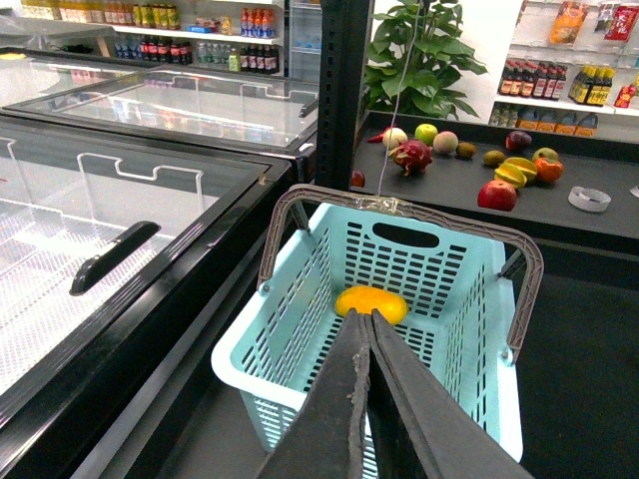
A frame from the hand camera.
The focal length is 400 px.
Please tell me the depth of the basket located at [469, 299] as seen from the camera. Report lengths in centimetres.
60.7 centimetres
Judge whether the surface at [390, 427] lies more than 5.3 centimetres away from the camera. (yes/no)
yes
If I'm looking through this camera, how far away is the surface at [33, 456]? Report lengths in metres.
0.340 metres
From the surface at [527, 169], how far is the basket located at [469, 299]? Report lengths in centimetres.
82.7 centimetres
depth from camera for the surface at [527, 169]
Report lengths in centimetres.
124.1 centimetres
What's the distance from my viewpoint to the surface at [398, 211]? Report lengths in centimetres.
41.5 centimetres
